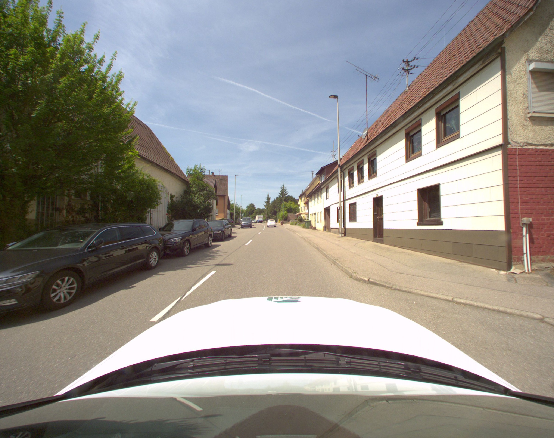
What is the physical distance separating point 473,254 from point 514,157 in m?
2.46

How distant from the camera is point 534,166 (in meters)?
4.88

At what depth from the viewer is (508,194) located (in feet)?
15.8

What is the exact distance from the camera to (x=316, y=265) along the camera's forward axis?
6.85 meters

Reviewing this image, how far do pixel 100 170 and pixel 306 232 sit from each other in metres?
16.5

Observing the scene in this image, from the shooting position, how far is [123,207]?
9986 millimetres

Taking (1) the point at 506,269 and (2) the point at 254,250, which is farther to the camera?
(2) the point at 254,250

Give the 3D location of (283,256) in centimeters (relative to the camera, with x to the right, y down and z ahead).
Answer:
(11, 153, 818)

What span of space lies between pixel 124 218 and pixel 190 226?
10.3 feet

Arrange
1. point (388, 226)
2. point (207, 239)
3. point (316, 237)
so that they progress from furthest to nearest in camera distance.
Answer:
1. point (316, 237)
2. point (207, 239)
3. point (388, 226)

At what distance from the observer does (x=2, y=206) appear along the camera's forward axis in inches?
219

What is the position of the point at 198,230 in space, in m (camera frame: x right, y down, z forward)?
(-3.97, 0.59, 10.04)

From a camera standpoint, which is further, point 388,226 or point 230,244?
point 230,244

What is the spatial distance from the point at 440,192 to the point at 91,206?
14.7 metres

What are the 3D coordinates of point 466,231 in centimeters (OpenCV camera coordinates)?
(509, 38, 568)

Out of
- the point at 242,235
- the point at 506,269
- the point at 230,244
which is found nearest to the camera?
the point at 506,269

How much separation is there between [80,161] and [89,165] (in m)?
0.22

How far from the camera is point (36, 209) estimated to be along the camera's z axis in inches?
256

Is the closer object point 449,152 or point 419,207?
point 449,152

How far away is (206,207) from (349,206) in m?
13.8

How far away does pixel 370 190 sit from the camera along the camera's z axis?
11258 millimetres

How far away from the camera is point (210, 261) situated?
24.8ft

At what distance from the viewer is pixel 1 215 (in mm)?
6115
